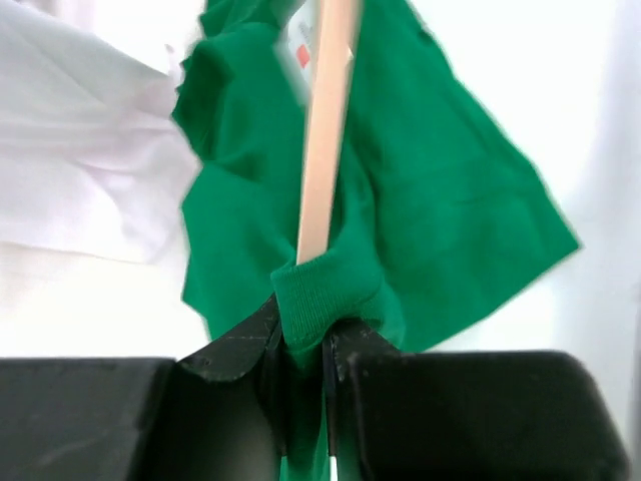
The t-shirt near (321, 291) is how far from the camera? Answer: around 3.7 in
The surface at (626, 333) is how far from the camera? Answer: around 9.6 in
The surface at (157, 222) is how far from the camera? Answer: around 13.3 in
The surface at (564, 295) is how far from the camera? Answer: around 10.0 in
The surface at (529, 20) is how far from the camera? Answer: around 10.0 in
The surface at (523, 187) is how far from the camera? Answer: around 9.5 in
